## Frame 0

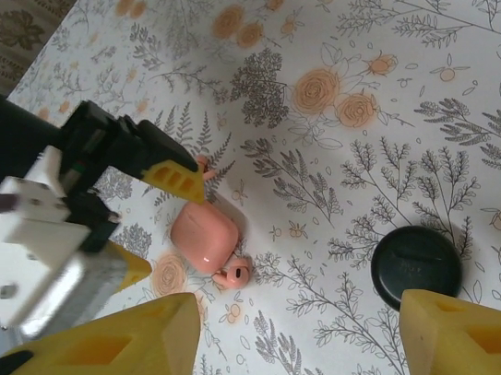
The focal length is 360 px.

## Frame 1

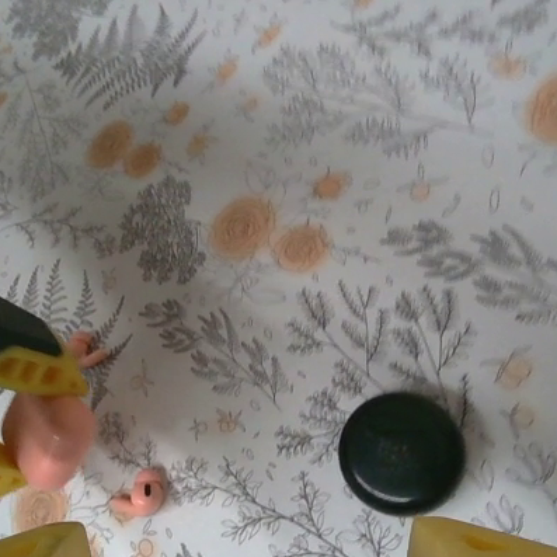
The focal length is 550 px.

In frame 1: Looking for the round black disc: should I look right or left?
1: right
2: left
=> 1
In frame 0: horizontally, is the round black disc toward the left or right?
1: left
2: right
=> 2
